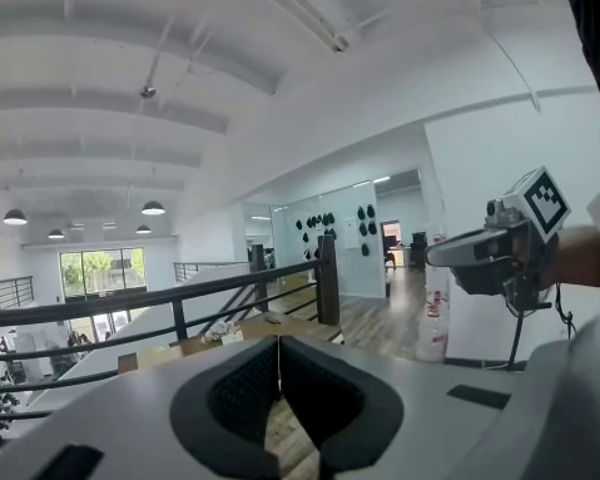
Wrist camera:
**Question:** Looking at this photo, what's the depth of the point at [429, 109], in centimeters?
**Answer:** 131.5 cm.

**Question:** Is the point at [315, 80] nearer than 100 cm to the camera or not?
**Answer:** No.

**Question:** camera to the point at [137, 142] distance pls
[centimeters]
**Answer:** 287.4 cm.

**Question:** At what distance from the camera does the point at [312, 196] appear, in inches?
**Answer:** 178.9 in.

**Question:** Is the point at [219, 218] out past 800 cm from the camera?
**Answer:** No.

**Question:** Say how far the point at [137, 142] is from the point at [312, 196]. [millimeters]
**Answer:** 4177 mm.

